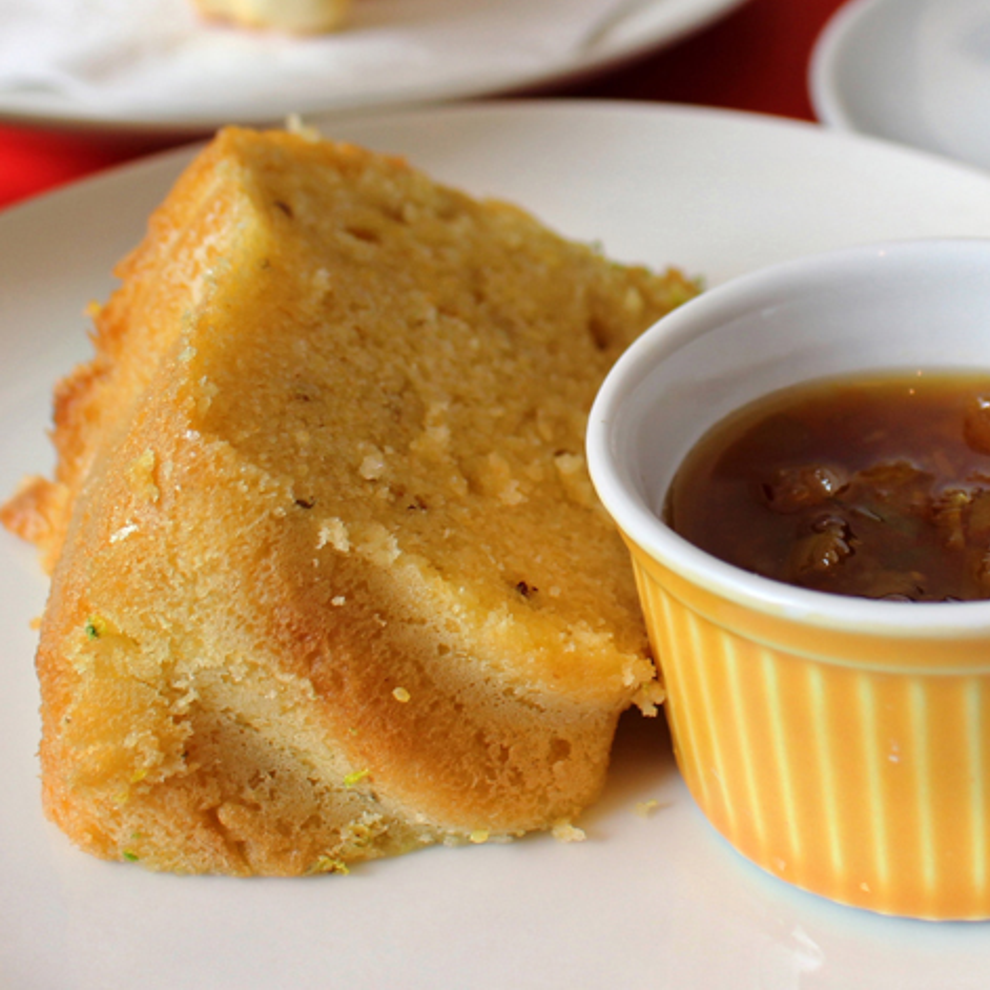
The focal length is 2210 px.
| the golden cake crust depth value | 25.4 centimeters |
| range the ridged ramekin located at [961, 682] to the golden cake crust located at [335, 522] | 7.5 centimeters |
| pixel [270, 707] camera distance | 25.2 centimeters |
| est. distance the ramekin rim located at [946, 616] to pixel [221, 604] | 8.2 centimeters |
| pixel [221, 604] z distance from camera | 24.7 centimeters |
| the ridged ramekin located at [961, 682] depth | 22.7 centimeters |
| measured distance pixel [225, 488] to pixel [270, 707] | 2.5 centimeters |
